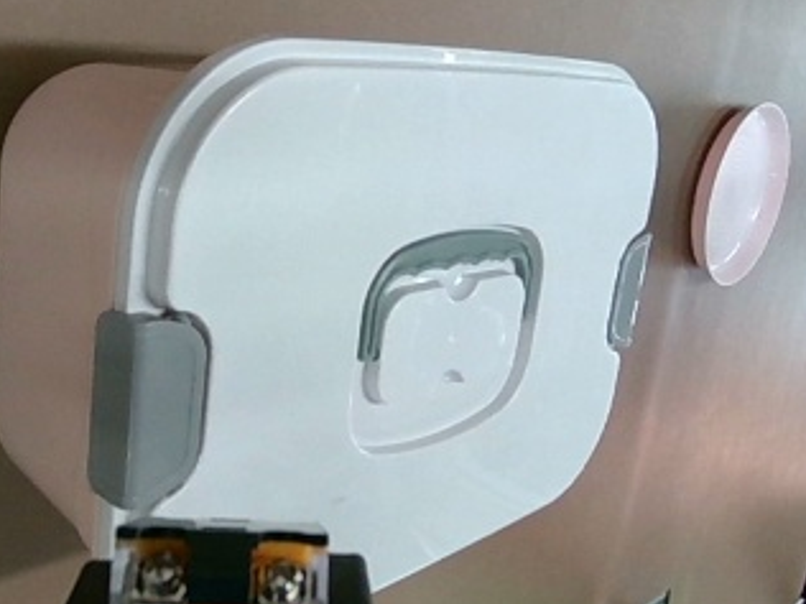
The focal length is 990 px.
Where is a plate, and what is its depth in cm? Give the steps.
Pixel: (740, 184)
Endpoints: (717, 280), (761, 105)
Span in the image = sqrt((761 - 717)^2 + (280 - 105)^2) = 180 px
Physical span ≈ 17.9 cm
Distance from the camera = focal length * physical span / span in the image = 990 * 17.9 / 180 = 98.5 cm
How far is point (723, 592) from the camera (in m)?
1.308
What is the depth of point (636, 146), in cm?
48.9
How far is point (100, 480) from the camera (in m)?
0.314
